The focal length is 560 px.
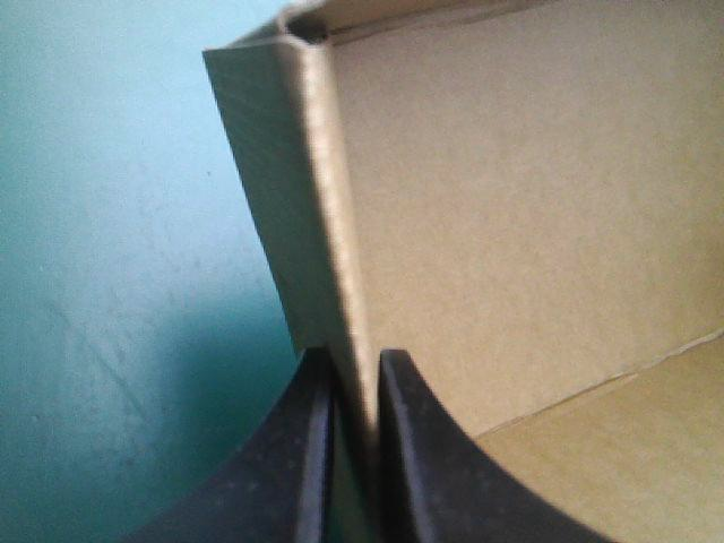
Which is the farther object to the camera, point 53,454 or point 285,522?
point 53,454

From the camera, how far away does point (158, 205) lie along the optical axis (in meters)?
0.305

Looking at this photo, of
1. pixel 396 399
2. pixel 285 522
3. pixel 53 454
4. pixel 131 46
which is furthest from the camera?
pixel 131 46

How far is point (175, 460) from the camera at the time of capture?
26.2cm

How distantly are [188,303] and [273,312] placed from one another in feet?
0.148

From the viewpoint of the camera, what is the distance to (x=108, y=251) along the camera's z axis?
28.5cm

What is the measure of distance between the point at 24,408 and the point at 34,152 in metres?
0.129

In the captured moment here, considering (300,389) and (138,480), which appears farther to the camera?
(138,480)

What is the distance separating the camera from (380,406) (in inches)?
3.97

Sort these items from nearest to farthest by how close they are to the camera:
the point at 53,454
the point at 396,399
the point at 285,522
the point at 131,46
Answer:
the point at 285,522 → the point at 396,399 → the point at 53,454 → the point at 131,46

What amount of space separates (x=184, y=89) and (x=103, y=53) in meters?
0.048

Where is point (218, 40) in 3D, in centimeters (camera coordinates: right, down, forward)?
(-8.9, -13.2, 36.5)

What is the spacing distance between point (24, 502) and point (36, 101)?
0.198 m

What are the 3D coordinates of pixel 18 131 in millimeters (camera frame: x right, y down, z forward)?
(-174, -58, 290)

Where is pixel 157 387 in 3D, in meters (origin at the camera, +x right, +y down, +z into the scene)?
(-0.096, 0.069, 0.271)

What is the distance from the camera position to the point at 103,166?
30.1 cm

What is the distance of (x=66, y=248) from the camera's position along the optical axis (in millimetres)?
278

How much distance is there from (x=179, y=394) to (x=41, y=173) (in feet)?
0.434

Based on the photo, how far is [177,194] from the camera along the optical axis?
312 millimetres

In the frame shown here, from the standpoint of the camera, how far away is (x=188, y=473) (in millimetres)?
262

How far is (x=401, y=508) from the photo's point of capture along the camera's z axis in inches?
3.04

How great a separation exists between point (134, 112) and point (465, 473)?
0.302m
